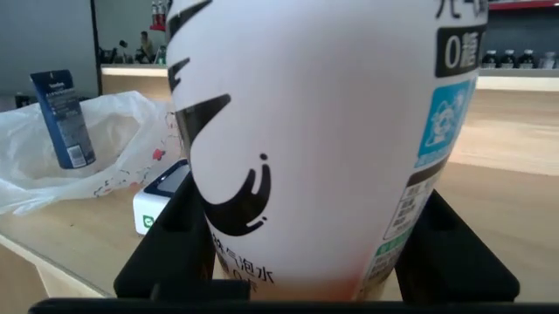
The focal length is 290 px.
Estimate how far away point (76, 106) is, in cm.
51.6
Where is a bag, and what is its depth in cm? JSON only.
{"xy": [131, 122], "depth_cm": 64.1}
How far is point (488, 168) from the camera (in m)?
0.536
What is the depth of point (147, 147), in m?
0.506
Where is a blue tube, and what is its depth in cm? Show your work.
Pixel: (53, 83)
Opposite edges: (49, 72), (80, 167)
Span in the image = √((80 − 49)² + (167 − 72)²) = 100 px
Real span ≈ 16.8 cm
Depth = focal length × real span / span in the image = 290 × 16.8 / 100 = 48.7 cm
